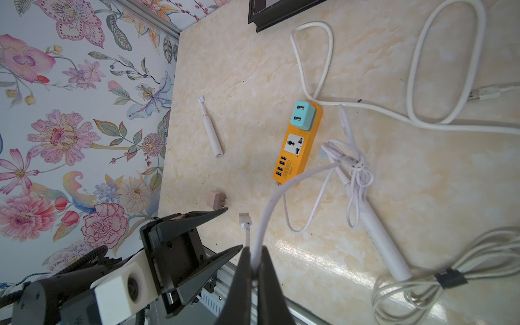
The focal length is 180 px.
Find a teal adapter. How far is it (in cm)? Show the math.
Pixel: (302, 114)
Edges: (300, 128), (307, 102)
Apparent size = √((307 - 300)² + (128 - 102)²) = 27 px
True size ≈ 4.3 cm
Distance from the camera = focal length × true size / apparent size = 180 × 4.3 / 27 = 28.7 cm
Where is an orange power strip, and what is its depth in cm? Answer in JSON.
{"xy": [296, 151], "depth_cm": 35.3}
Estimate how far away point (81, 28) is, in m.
0.565
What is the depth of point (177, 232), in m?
0.203
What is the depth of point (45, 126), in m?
0.519
